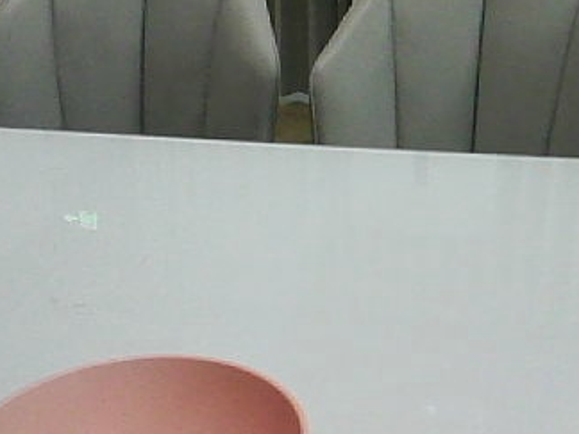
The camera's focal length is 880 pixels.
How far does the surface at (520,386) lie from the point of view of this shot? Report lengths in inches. 18.9
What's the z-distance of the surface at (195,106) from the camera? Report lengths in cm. 140.0
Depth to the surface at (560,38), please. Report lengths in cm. 124.3
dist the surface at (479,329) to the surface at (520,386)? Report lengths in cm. 6.9
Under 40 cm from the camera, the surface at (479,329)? No.
